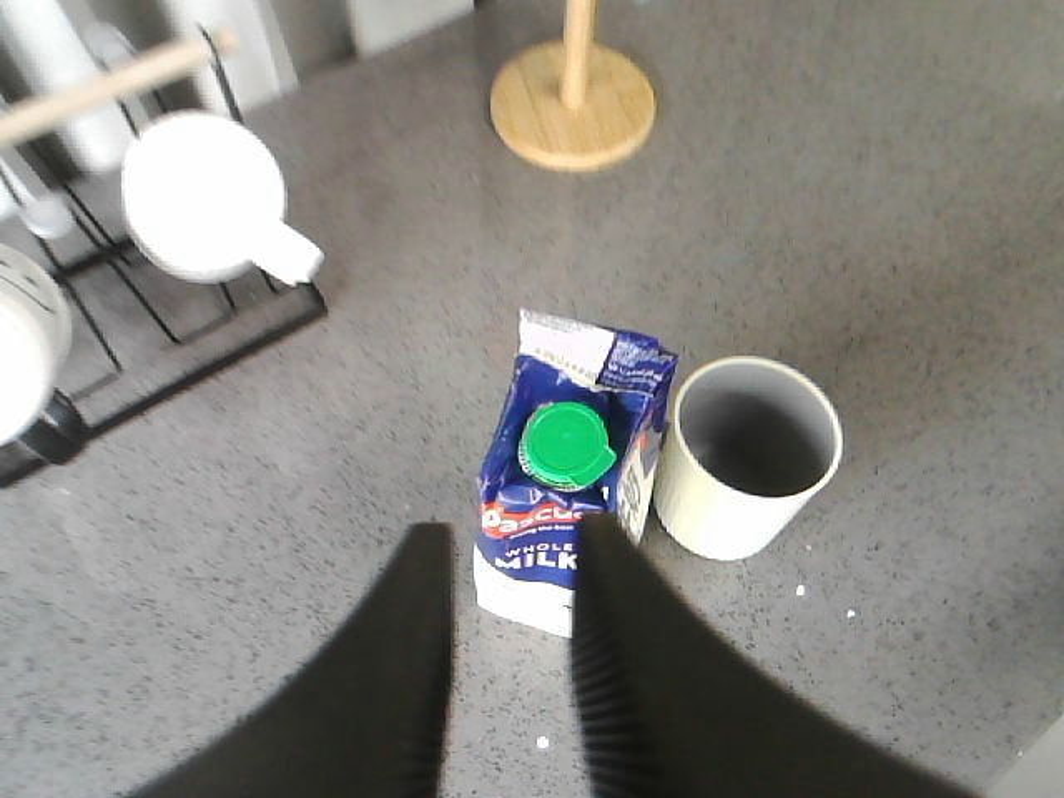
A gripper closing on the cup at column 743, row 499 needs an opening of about 8.1 cm.
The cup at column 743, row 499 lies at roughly 39.8 cm from the camera.
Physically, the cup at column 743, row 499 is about 11.6 cm in length.
